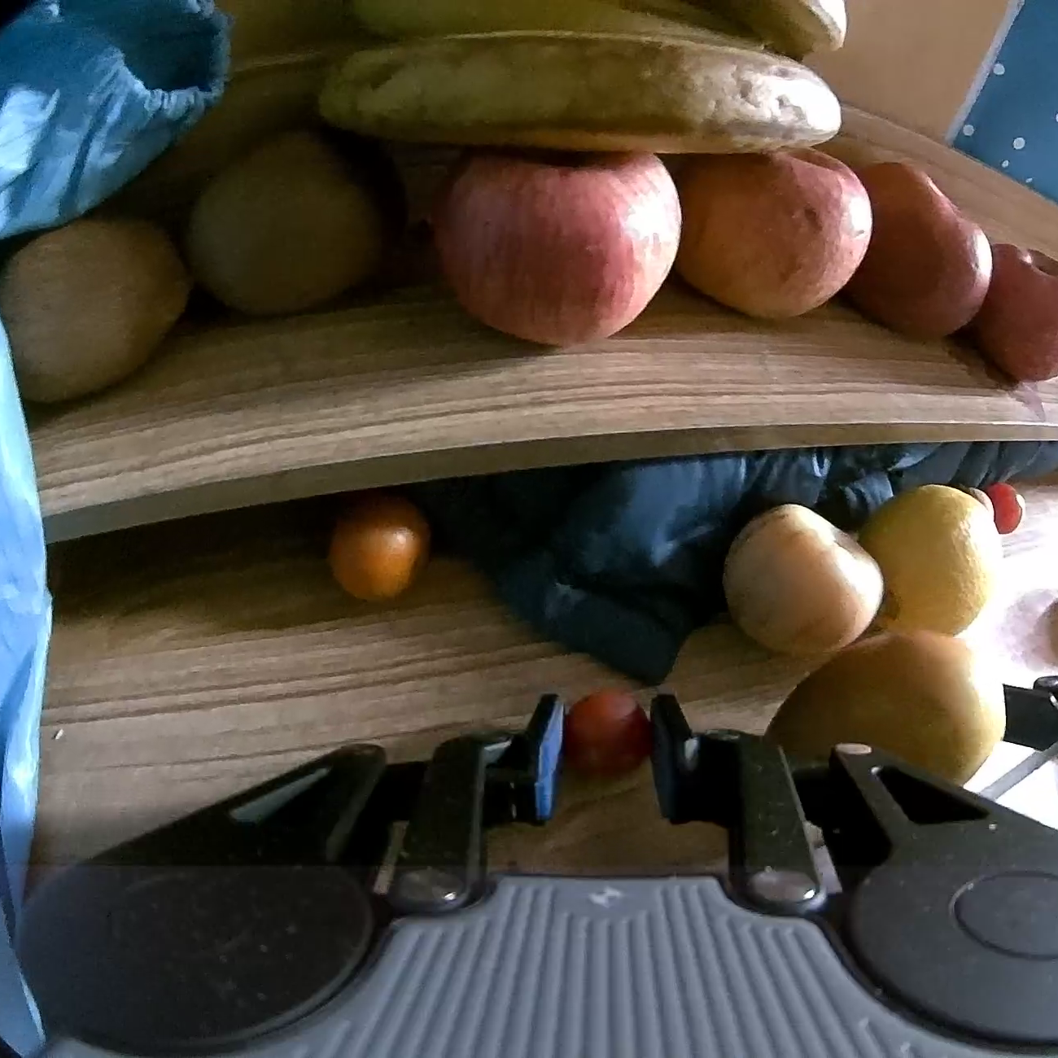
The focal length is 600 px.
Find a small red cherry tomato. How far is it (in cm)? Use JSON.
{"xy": [605, 726], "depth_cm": 13.8}
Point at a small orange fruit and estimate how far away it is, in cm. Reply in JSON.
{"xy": [377, 548], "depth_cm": 16.5}
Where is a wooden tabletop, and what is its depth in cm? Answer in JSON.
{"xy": [275, 652], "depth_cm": 16.6}
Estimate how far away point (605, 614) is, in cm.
18.2
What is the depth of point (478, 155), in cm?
11.6
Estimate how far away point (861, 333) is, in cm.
19.8
